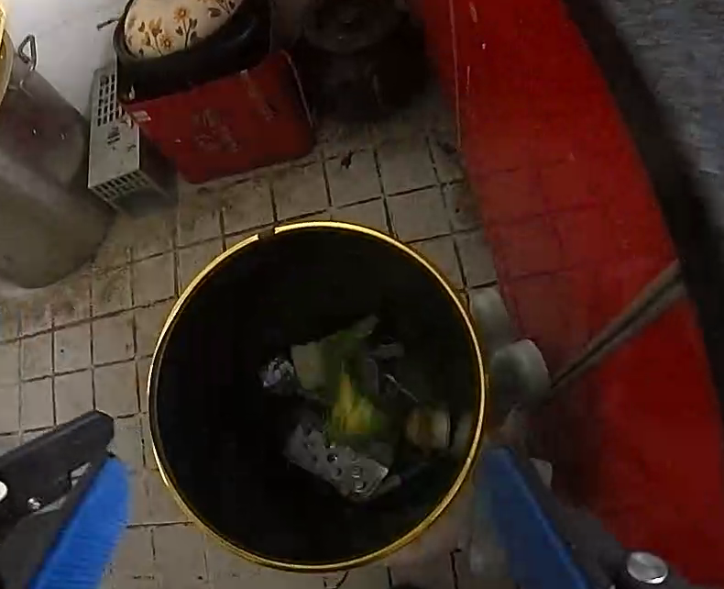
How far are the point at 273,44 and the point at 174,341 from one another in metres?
0.579

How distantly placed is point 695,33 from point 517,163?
35.9 cm

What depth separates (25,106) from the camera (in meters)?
0.780

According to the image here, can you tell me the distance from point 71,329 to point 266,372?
62.8cm

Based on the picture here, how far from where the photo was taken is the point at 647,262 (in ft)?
0.735

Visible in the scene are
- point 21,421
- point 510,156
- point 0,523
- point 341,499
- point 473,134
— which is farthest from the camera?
point 21,421

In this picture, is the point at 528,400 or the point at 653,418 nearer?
the point at 653,418

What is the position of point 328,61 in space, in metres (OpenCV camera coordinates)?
(-0.049, -0.377, 0.860)

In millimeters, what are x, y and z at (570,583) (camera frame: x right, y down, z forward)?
(32, 42, 72)

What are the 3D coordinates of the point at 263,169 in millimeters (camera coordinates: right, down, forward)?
(-181, -235, 1026)

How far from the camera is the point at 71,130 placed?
0.917 meters

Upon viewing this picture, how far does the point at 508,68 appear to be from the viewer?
397mm

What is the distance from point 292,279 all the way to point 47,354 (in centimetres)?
77.0

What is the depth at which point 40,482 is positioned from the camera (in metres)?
0.137

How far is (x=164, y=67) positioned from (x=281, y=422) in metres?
0.554

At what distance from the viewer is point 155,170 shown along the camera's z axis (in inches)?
37.76

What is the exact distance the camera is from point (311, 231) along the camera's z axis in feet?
1.349

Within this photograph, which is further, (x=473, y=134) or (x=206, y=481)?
(x=473, y=134)

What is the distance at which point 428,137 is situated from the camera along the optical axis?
3.254 ft

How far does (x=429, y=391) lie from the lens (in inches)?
21.44

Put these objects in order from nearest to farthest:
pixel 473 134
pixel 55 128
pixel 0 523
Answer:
pixel 0 523, pixel 473 134, pixel 55 128

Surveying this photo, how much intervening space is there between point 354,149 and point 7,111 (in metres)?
0.610
